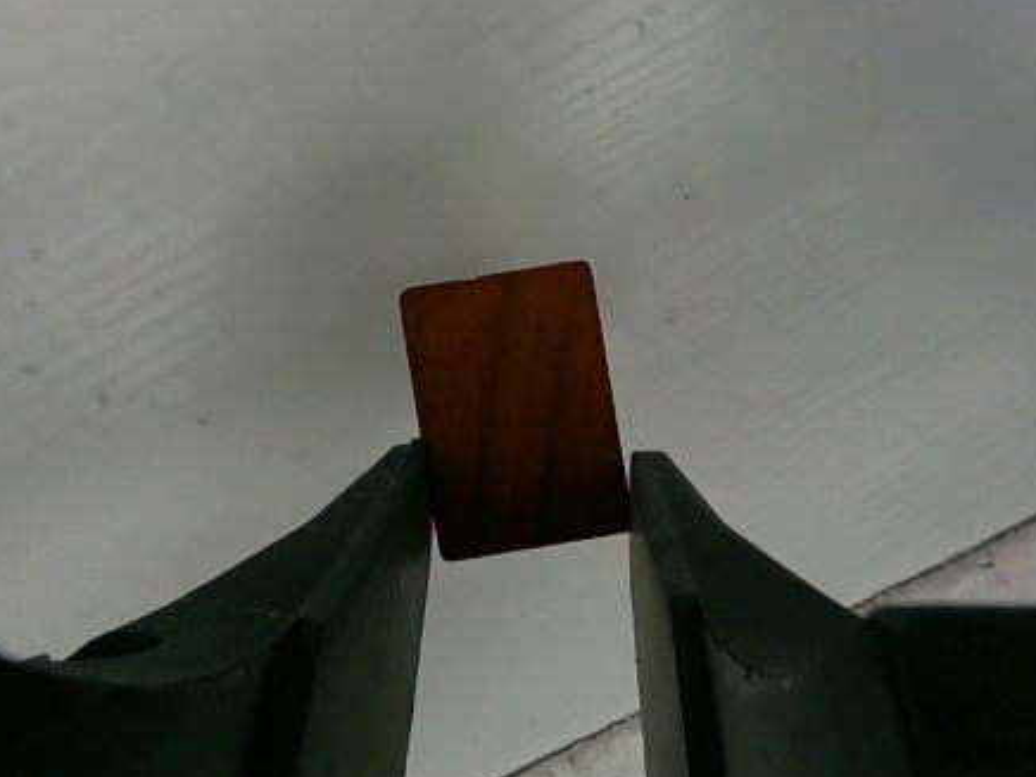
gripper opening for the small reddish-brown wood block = 30 mm
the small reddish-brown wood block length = 43 mm
